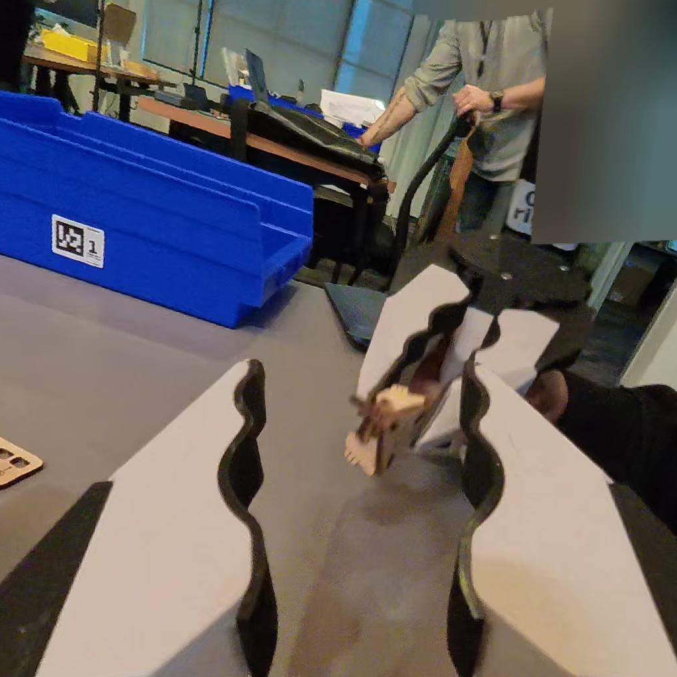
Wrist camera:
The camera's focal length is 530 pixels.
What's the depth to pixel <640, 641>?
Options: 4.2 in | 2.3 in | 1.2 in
2.3 in
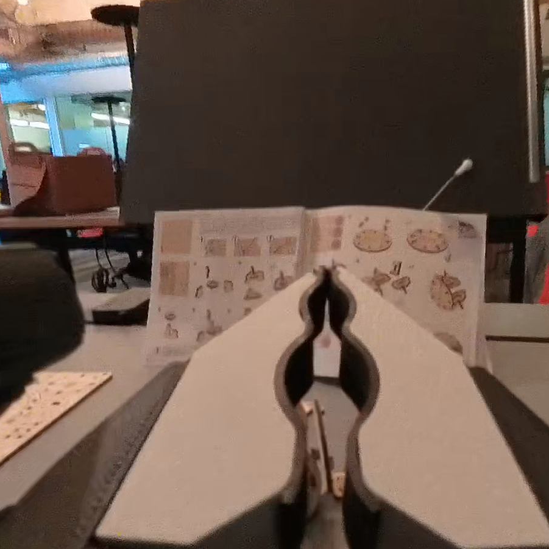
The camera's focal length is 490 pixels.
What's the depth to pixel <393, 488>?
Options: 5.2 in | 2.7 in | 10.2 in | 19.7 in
2.7 in
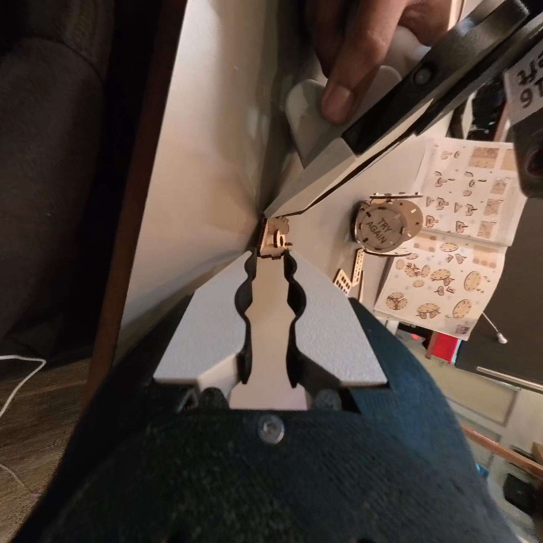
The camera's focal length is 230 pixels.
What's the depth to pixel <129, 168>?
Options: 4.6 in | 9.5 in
4.6 in
